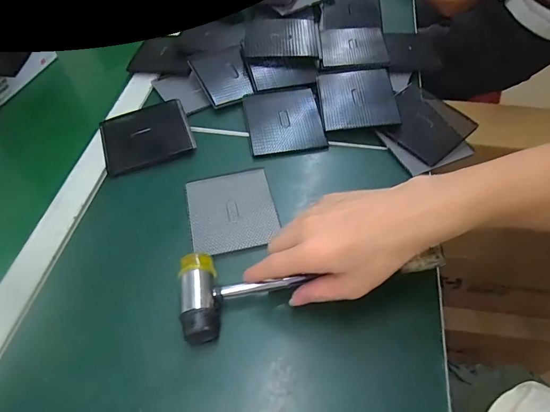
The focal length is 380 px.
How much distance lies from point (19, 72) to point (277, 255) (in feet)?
1.723

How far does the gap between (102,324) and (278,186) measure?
0.794ft

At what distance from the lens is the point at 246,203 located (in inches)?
17.60

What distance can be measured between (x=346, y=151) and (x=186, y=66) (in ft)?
0.916

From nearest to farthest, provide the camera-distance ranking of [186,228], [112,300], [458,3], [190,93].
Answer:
[112,300]
[186,228]
[190,93]
[458,3]

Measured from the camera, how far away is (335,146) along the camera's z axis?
0.497 m

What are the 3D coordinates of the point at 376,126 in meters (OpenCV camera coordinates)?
(0.131, -0.103, 0.497)

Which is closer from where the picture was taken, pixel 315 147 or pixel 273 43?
pixel 315 147

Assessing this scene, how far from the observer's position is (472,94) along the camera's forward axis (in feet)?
3.465

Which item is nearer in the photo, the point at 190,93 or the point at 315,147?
the point at 315,147

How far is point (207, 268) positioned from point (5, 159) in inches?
20.29

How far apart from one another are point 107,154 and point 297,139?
0.246 m

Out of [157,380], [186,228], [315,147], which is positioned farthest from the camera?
[315,147]

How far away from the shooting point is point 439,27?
3.142 ft

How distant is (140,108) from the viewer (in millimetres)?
551

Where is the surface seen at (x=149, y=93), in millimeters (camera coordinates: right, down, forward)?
(-184, -166, 565)

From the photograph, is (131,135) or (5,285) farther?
(131,135)

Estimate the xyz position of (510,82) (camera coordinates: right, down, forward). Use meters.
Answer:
(0.607, -0.320, 0.991)

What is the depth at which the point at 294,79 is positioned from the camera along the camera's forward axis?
0.549 metres

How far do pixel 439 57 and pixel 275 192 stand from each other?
79.5 cm

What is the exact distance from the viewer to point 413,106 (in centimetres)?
51.4

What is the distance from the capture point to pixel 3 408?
330 millimetres

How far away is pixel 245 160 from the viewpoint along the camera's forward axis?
1.600 ft
